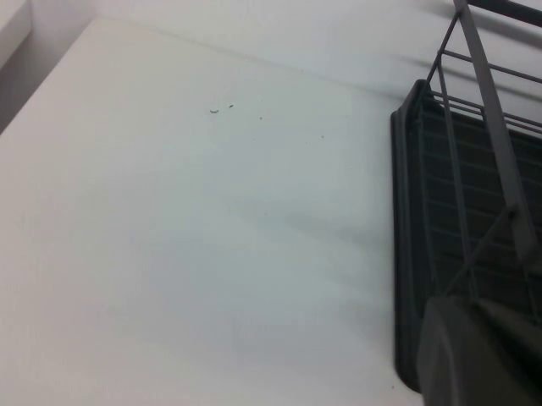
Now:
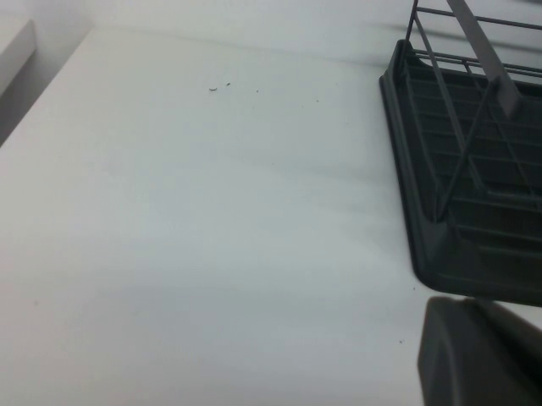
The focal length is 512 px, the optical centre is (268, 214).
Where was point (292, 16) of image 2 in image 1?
[310, 36]
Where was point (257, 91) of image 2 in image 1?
[261, 118]
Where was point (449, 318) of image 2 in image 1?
on the gripper
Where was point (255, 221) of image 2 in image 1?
[237, 287]
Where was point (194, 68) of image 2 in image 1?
[198, 82]
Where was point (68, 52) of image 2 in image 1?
[66, 36]
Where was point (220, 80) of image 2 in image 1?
[224, 100]
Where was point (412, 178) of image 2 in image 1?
[409, 255]
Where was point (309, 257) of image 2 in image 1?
[288, 339]
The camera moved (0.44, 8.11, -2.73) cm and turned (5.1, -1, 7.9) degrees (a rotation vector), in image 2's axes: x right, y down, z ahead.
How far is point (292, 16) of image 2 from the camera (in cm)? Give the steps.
In image 1: (310, 36)
Lens distortion: small
With the camera's turn undone = (310, 36) rotated by (-5.1, 1, -7.9) degrees = (297, 81)
Parallax in y = 81 - 16 = 65 px
Pixels from centre = 81 - 214 = -133 px
Depth = (focal length * move down - pixels from centre * move ahead) / parallax = (512 * 8.11 - (-133) * (-2.73)) / 65 = (4152.32 - 363.09) / 65 = 3789.23 / 65 = 58.3 cm
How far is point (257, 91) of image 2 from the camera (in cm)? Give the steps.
In image 1: (261, 118)
Lens distortion: small
With the camera's turn undone = (261, 118) rotated by (-5.1, 1, -7.9) degrees = (260, 166)
Parallax in y = 166 - 91 = 75 px
Pixels from centre = 166 - 214 = -48 px
Depth = (focal length * move down - pixels from centre * move ahead) / parallax = (512 * 8.11 - (-48) * (-2.73)) / 75 = (4152.32 - 131.04) / 75 = 4021.28 / 75 = 53.6 cm
